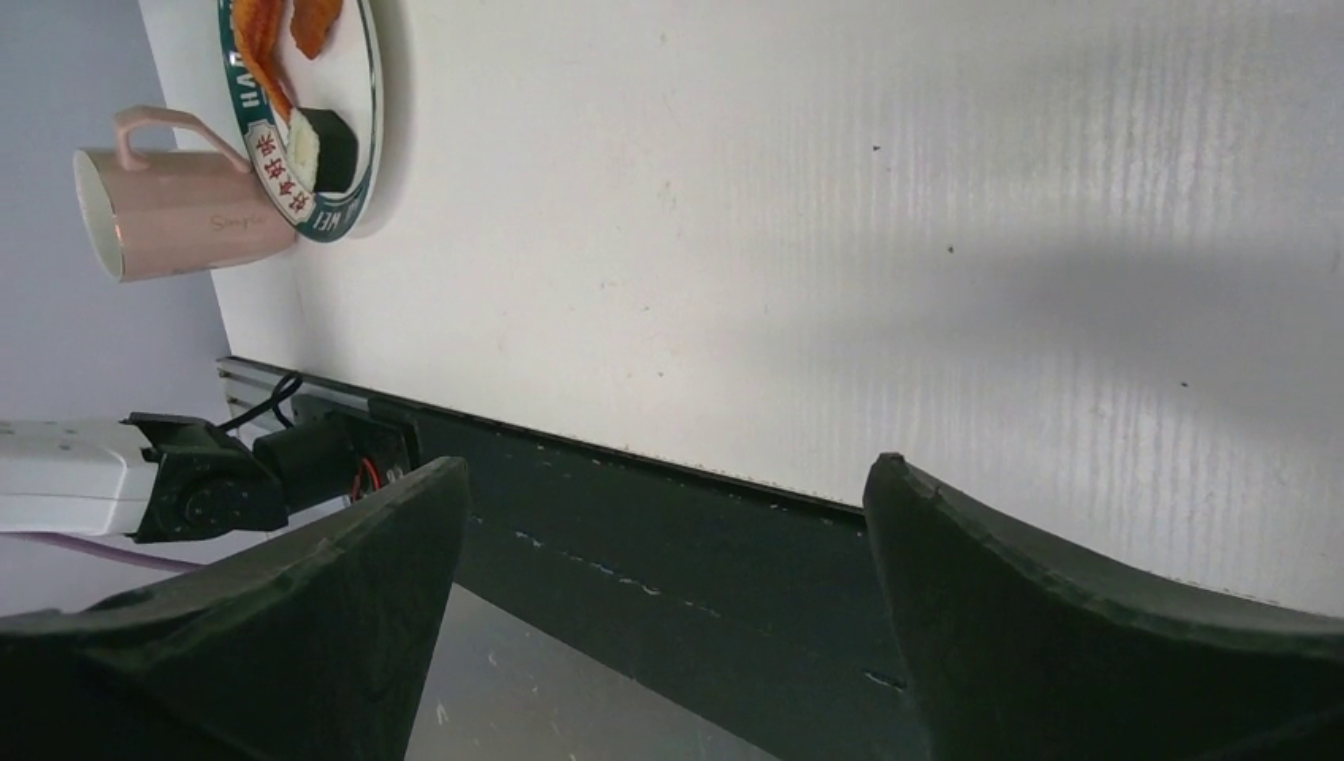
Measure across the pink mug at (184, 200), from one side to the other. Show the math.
True size ≈ 10.1 cm
Edge pixels: (170, 109), (195, 270)
Apparent size = √((195 − 170)² + (270 − 109)²) = 163 px
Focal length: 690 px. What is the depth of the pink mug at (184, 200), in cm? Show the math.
Distance from the camera = focal length × true size / apparent size = 690 × 10.1 / 163 = 42.8 cm
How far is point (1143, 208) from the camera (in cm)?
17.2
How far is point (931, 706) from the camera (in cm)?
11.4
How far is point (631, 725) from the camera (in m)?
0.389
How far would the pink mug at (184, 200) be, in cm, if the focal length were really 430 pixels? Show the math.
Distance from the camera = focal length × true size / apparent size = 430 × 10.1 / 163 = 26.6 cm
